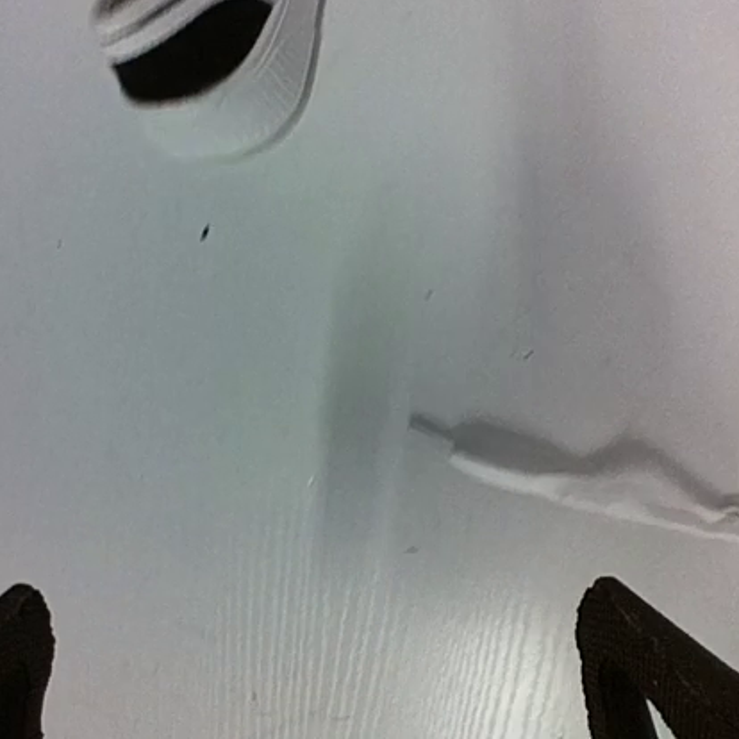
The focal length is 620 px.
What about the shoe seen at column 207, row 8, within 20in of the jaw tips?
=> Yes.
